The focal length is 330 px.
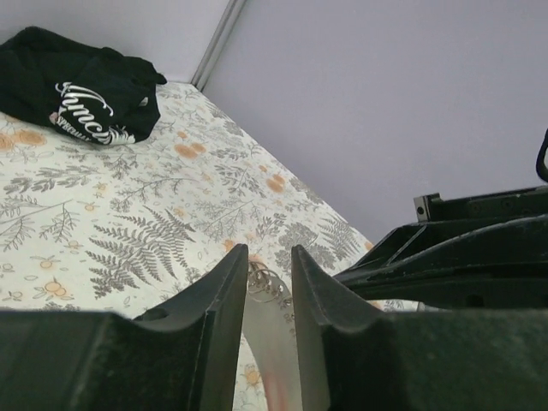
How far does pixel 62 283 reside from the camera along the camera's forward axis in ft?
0.920

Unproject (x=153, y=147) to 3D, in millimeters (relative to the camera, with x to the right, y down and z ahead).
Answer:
(-190, -97, 516)

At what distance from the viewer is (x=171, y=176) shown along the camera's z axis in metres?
0.485

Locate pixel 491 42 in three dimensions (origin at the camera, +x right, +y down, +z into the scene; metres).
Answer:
(0.379, -0.294, 0.577)

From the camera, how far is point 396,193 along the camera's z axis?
2.329 ft

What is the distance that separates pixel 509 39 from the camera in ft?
1.855

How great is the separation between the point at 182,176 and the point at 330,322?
46.4 centimetres

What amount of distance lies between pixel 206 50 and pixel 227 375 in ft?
2.861

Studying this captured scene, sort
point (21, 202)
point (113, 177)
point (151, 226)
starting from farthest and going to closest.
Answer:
point (113, 177), point (151, 226), point (21, 202)

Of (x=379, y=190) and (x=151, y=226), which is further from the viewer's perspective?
(x=379, y=190)

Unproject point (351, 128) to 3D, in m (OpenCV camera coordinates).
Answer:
(0.163, -0.178, 0.721)

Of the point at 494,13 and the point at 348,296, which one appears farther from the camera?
the point at 494,13

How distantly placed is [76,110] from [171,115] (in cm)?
24.3

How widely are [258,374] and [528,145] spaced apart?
60.6 centimetres

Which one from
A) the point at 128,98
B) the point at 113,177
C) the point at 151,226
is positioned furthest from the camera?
the point at 128,98

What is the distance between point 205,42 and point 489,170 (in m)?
0.689

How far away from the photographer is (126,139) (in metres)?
0.469

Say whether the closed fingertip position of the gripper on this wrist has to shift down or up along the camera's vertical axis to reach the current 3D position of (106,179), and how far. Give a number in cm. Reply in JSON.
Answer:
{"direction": "up", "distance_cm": 5.6}

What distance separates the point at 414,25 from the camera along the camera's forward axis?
62.5 cm

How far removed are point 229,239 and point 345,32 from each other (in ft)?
1.682

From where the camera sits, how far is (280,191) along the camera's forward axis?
0.647 m

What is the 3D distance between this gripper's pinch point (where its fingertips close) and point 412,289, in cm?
8.8

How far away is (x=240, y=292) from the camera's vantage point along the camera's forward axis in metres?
0.120

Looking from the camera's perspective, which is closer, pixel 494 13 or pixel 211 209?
pixel 211 209

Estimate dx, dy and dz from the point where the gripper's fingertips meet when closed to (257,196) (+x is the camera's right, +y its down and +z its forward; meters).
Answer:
(-0.029, -0.042, 0.433)

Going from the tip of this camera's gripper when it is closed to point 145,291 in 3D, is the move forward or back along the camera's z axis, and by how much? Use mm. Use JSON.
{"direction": "forward", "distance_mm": 170}

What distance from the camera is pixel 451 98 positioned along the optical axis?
62.5cm
